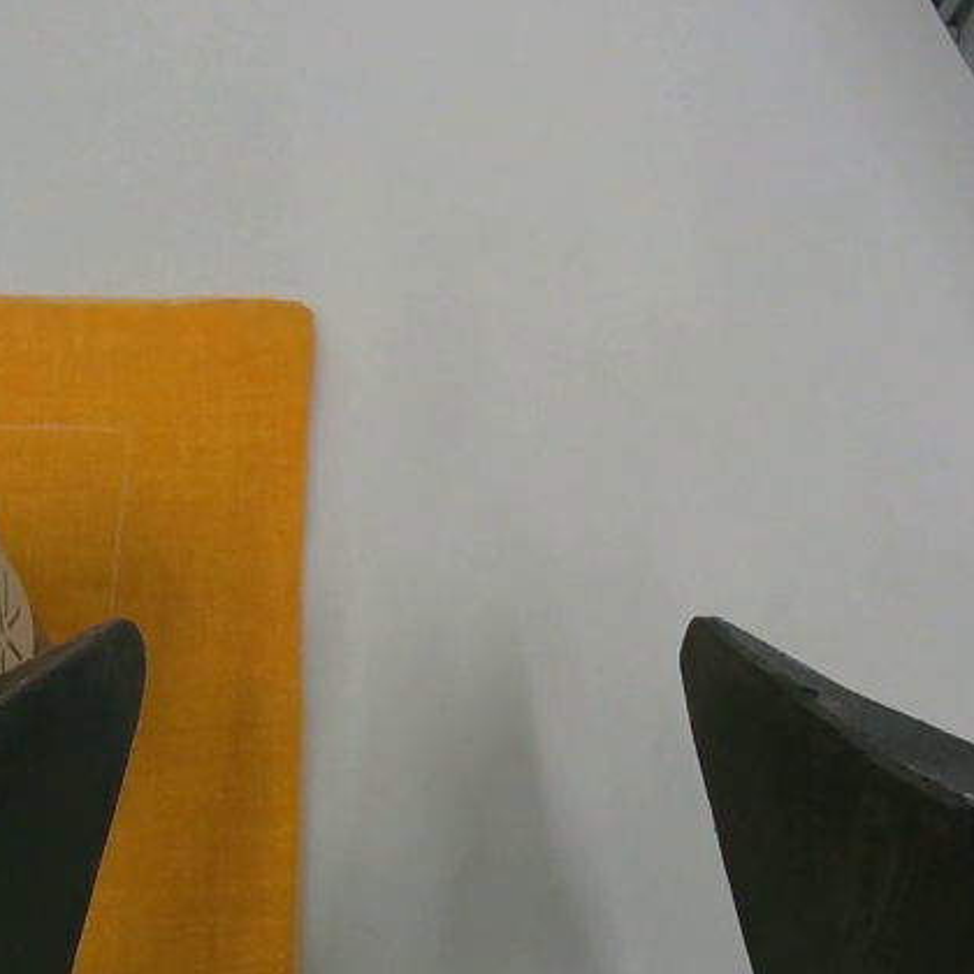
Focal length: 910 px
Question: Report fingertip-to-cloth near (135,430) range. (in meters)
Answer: 0.138

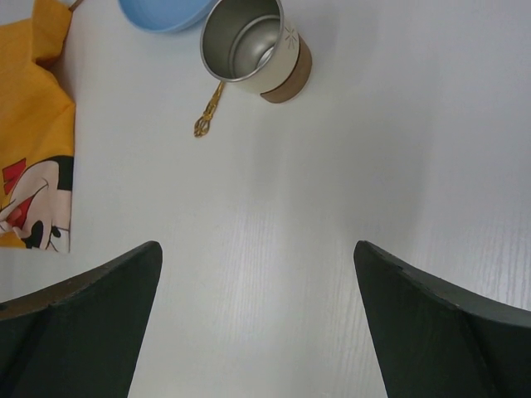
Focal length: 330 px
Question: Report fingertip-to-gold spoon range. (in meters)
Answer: 0.255

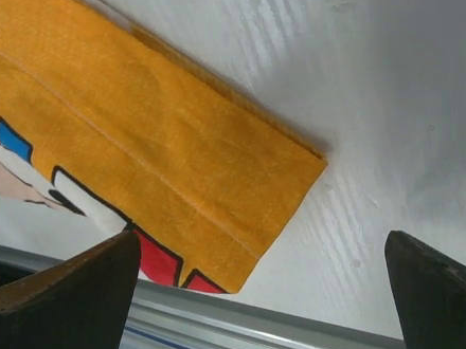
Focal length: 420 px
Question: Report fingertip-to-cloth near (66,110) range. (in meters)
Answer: 0.102

